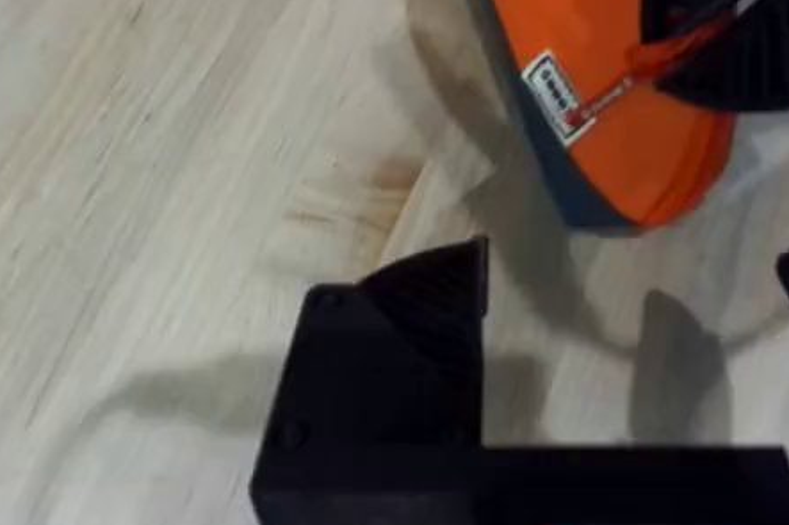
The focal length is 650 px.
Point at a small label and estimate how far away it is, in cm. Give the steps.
Position in the image: (544, 77)
Edge pixels: (534, 59), (579, 136)
Span in pixels = √((579 - 534)² + (136 - 59)²) = 89 px
True span ≈ 3.9 cm
Depth = focal length × true span / span in pixels = 650 × 3.9 / 89 = 28.5 cm
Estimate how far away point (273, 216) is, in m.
0.283
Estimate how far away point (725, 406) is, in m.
0.293
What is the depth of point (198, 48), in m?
0.302
